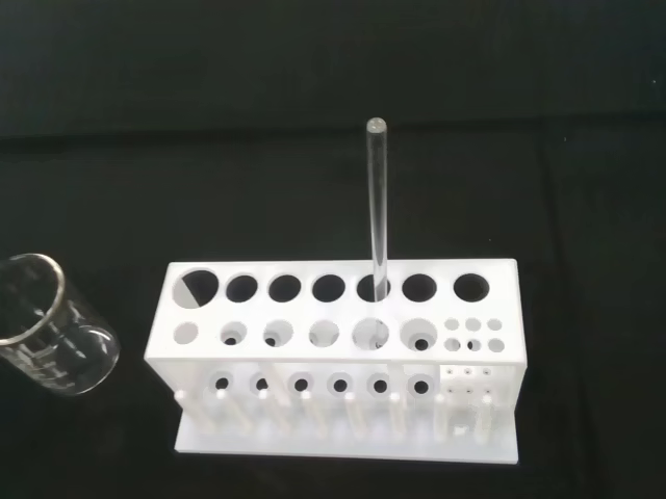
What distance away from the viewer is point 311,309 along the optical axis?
392 millimetres

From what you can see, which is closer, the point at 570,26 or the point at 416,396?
the point at 416,396

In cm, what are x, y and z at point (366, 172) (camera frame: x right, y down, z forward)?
(2.7, -7.0, 56.6)

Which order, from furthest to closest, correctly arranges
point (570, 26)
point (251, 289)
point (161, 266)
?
1. point (570, 26)
2. point (161, 266)
3. point (251, 289)

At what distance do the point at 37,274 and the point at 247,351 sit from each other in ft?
0.562

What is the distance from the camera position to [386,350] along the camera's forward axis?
1.212 ft

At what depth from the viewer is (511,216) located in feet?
1.705

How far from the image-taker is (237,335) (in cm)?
40.6

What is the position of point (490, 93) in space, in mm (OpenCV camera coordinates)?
(146, -149, 602)

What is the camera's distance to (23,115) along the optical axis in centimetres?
66.6

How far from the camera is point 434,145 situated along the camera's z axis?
574 mm

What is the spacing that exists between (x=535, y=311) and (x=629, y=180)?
5.89 inches

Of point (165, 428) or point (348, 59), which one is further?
point (348, 59)

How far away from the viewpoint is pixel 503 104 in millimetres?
591

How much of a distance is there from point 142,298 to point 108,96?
0.262 meters

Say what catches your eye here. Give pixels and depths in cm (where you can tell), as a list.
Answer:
- white test tube rack (343, 359): 37.2 cm
- clear glass rod (376, 209)

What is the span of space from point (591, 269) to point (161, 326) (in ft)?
1.034

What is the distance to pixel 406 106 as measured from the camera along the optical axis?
0.606 metres
